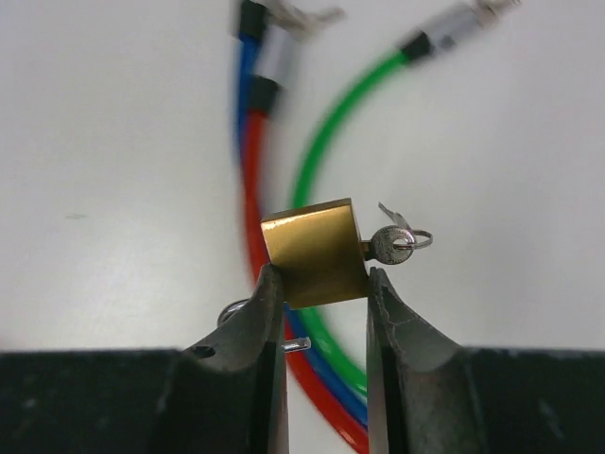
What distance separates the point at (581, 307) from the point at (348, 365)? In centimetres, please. 18.3
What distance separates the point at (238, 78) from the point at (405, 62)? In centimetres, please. 12.0
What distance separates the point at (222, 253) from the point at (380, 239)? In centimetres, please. 16.8
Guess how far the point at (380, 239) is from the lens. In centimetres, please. 14.6
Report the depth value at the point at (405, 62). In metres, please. 0.291
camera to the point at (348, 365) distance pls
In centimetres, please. 27.8
